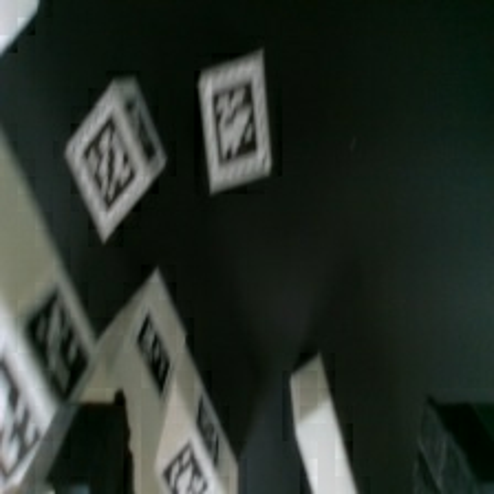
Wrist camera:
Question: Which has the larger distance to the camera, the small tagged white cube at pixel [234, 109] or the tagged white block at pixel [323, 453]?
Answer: Looks like the tagged white block.

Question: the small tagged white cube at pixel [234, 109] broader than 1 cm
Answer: yep

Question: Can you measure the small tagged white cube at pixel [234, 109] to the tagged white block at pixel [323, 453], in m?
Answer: I get 0.117 m.

